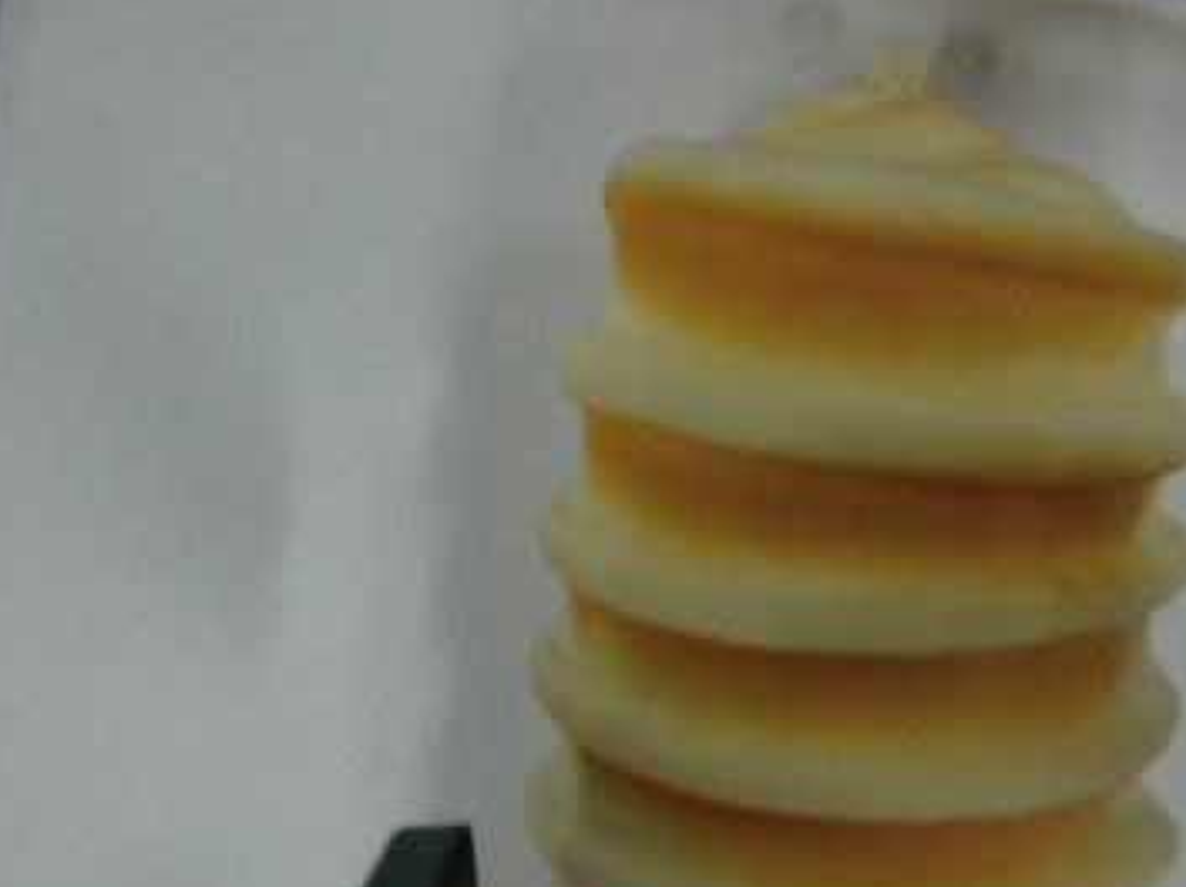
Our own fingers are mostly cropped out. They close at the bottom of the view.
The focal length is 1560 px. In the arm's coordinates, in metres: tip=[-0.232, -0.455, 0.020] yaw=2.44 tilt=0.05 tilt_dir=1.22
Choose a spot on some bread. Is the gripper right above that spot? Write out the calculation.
Bread: at (868, 593)
Spot straight below the gripper: (941, 851)
Gap right in the image ≈ -0.008 m
Gap up in the image ≈ 0.035 m
Image right, in the arm's axes = (cos(yaw), sin(yaw)) = (cos(2.44), sin(2.44)) = (-0.764, 0.645)
Image up, in the arm's axes = (-sin(yaw), cos(yaw)) = (-0.645, -0.764)
Move = gap right × image right + gap up × image up = -0.008 × (-0.764, 0.645) + 0.035 × (-0.645, -0.764) = (-0.016, -0.032) m
Target = tip + move = (-0.232, -0.455) + (-0.016, -0.032) = (-0.248, -0.487) m
Length of the move = √((-0.016)² + (-0.032)²) = 0.036 m
Lined up (within 0.02 m)? 0.036 ≥ 0.02, so no
